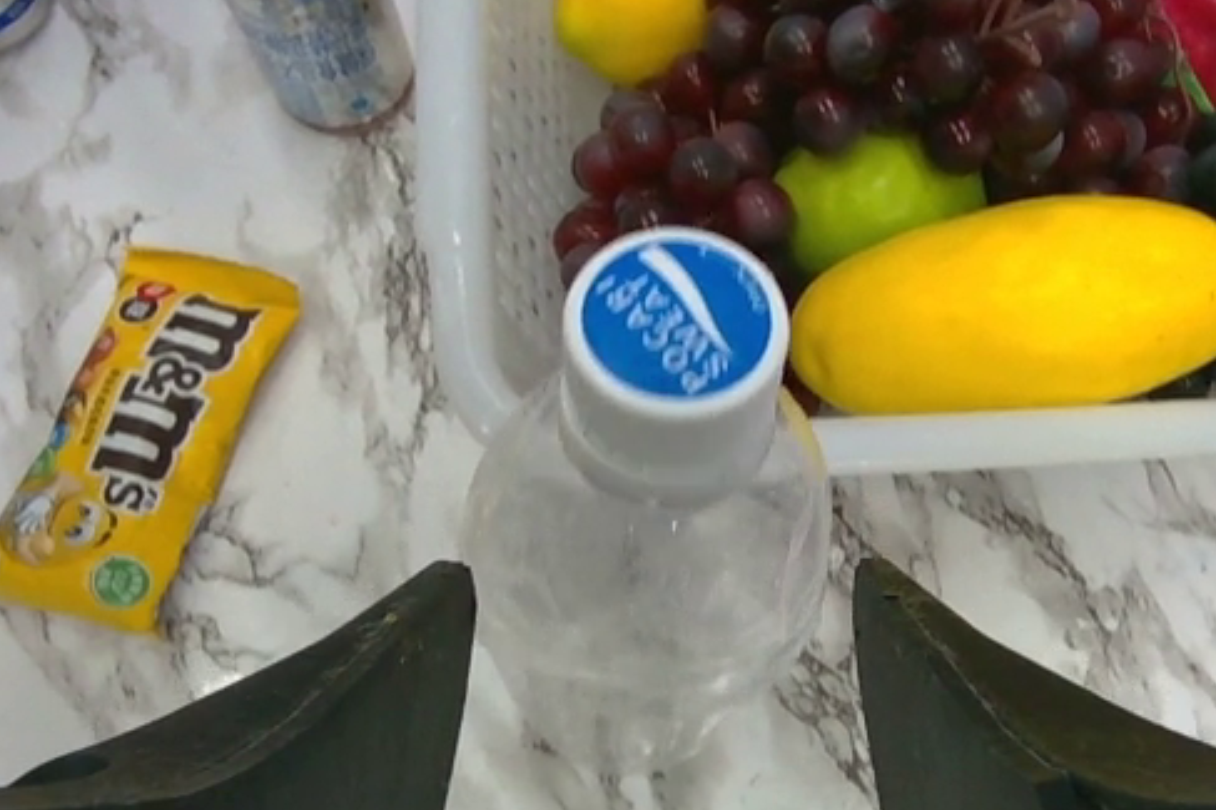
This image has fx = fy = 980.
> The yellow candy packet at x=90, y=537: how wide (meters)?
0.053 m
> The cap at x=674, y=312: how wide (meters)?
0.028 m
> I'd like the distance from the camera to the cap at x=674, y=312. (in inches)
4.9 in
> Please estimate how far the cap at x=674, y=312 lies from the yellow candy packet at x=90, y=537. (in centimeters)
24.9 cm
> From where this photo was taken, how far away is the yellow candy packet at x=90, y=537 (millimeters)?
292 mm
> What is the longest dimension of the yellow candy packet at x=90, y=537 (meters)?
0.124 m
